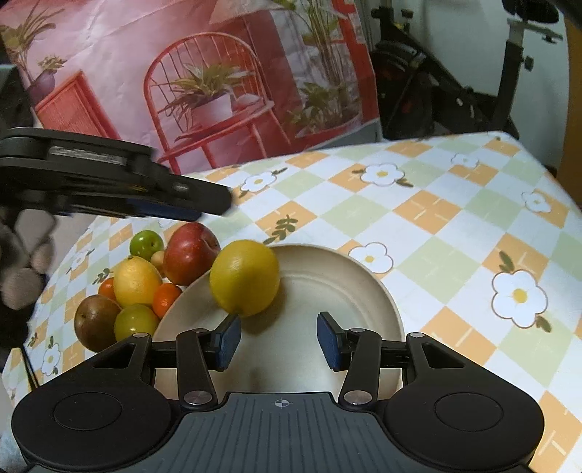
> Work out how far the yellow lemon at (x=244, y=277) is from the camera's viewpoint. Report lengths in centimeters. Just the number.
20
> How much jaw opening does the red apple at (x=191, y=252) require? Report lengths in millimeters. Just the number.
62
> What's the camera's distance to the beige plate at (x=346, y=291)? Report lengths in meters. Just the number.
0.20
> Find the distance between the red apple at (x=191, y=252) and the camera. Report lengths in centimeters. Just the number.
24
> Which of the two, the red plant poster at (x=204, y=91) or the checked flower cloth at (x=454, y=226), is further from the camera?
red plant poster
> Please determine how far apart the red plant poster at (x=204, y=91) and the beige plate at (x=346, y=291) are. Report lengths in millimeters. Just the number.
843
